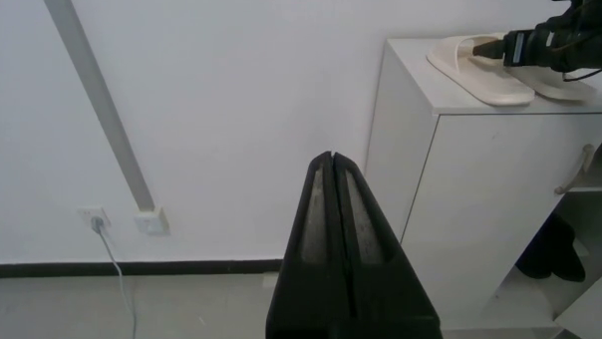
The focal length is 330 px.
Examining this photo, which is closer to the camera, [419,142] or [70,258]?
[419,142]

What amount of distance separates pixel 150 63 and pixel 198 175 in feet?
0.93

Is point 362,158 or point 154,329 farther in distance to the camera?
point 154,329

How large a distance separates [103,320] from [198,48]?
0.86 m

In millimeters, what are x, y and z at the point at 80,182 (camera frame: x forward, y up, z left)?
(822, -34, 555)

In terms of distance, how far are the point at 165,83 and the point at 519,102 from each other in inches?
23.87

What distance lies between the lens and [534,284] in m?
0.89

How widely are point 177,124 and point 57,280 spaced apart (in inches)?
30.37

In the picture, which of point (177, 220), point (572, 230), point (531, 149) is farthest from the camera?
point (177, 220)

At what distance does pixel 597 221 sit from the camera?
703 mm

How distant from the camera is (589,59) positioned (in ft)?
1.11

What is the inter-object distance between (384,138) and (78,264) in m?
1.02

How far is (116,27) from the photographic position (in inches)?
23.45

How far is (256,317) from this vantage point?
0.96 m

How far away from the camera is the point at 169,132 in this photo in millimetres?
730

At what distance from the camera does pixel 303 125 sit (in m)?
0.73

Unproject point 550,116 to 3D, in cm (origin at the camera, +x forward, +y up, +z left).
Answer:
(39.8, 6.6, -30.9)

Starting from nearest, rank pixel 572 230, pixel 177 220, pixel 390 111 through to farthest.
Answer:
pixel 390 111 → pixel 572 230 → pixel 177 220

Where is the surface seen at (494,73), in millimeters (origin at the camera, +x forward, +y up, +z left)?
(459, 136, -274)

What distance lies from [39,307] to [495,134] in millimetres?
1285

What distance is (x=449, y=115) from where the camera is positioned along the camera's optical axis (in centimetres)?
39.3

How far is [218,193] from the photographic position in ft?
2.80

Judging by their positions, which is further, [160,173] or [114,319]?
[114,319]
